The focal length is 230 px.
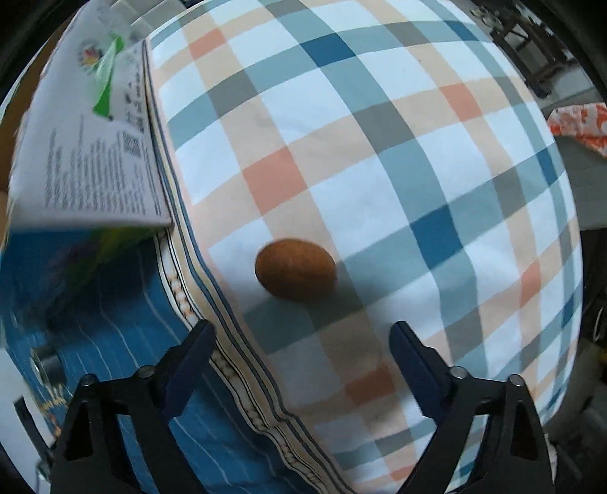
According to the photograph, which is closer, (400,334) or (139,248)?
(400,334)

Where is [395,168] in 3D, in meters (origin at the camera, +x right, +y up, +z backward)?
(0.055, 0.051, -0.121)

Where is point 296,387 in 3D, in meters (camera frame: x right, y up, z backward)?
(-0.003, -0.087, -0.139)

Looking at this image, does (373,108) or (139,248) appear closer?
(373,108)

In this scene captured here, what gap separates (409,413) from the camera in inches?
5.39

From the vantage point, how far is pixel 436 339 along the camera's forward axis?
0.13 meters

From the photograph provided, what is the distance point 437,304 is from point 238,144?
6.22 inches

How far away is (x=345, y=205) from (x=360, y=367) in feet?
0.33

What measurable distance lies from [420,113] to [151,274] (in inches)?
8.37

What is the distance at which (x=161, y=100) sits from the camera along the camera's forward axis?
129 millimetres

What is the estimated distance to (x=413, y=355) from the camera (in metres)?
0.09

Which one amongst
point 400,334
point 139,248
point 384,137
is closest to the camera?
point 400,334

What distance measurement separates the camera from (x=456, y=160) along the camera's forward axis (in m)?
0.12

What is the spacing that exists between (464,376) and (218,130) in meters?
0.18

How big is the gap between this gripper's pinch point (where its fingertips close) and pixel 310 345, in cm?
1.8

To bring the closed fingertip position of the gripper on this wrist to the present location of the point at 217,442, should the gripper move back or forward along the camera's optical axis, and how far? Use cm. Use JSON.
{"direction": "forward", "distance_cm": 2.5}

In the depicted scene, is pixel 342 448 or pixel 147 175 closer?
pixel 147 175

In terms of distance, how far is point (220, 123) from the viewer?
12.8cm

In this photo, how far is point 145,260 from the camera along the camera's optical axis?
141mm

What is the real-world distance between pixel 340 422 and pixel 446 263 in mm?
133

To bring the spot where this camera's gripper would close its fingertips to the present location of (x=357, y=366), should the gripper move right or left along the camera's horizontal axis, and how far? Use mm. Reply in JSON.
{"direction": "right", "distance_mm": 35}

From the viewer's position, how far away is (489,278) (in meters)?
0.12

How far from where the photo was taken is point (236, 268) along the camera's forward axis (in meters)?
0.14

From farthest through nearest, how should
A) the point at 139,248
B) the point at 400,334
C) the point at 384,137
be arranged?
the point at 139,248
the point at 384,137
the point at 400,334

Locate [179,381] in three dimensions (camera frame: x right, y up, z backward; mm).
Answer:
(-47, -48, -72)

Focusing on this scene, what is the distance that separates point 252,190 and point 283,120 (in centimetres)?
4.8

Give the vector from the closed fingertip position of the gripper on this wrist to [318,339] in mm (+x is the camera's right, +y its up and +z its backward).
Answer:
(9, -13, -6)
